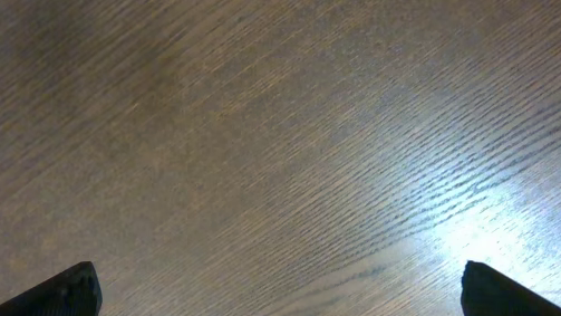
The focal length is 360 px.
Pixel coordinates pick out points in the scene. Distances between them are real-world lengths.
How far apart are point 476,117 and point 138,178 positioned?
20.0 centimetres

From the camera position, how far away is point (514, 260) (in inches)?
9.31

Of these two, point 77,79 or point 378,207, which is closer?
point 77,79

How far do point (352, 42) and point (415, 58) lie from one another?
37mm

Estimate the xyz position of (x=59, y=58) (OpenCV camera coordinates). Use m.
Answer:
(-0.118, -0.053, 0.188)

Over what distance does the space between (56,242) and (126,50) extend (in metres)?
0.119

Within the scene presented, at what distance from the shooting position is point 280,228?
0.718ft

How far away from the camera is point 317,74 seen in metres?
0.201

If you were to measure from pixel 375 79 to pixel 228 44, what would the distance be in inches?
3.32

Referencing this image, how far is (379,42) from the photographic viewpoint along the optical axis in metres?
0.200

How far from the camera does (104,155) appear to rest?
0.201m

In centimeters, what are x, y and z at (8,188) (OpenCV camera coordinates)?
(-15.4, 1.7, 20.0)

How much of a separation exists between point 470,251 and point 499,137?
0.074m

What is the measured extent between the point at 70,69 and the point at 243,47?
0.093 meters

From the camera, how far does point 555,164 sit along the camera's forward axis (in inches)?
8.83

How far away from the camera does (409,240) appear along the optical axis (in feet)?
0.745

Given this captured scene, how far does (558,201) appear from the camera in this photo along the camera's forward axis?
0.230 metres

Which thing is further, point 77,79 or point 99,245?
point 99,245

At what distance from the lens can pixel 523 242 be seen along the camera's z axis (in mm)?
234

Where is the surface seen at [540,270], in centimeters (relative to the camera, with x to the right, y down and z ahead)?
(17.0, 7.4, 24.0)
